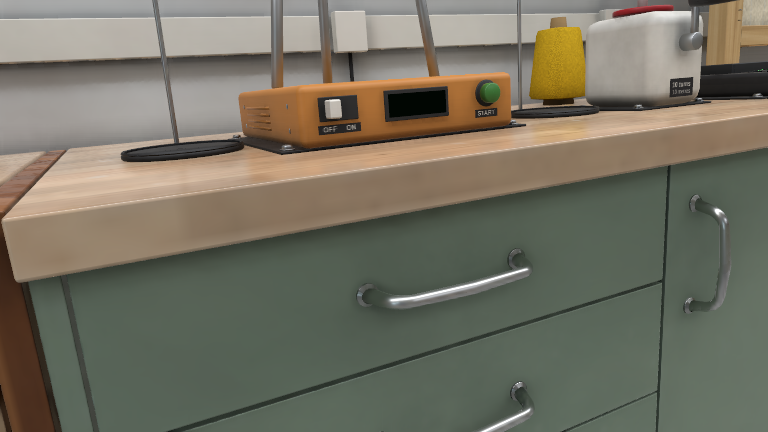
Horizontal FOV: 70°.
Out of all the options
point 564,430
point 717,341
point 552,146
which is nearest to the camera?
point 552,146

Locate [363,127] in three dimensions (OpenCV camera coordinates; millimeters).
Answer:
(-21, -91, 564)

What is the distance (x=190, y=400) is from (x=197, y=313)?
0.226 feet

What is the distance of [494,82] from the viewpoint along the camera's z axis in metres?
0.63

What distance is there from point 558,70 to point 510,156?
26.82 inches

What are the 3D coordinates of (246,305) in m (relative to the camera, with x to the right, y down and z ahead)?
(-0.106, 0.069, 0.425)

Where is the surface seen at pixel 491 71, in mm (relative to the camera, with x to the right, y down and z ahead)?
(231, -310, 1182)

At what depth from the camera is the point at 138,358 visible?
396 millimetres

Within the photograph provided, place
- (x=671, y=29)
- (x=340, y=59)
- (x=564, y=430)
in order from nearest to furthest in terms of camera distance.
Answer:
(x=564, y=430) → (x=671, y=29) → (x=340, y=59)

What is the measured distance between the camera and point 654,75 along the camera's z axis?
0.78 m

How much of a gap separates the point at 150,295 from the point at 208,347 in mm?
60

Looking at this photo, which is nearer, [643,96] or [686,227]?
[686,227]

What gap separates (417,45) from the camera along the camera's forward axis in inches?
42.18

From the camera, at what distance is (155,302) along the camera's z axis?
39.4 cm

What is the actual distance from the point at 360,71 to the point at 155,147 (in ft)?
1.61

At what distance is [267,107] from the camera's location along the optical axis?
62.9cm

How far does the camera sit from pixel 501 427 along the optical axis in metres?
0.51

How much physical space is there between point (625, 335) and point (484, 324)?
0.675 feet

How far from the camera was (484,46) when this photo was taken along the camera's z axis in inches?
45.79

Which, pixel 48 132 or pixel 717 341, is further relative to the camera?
pixel 48 132

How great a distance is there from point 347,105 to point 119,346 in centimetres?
29.9

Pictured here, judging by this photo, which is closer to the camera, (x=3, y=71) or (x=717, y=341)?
(x=717, y=341)

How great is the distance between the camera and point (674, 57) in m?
0.78
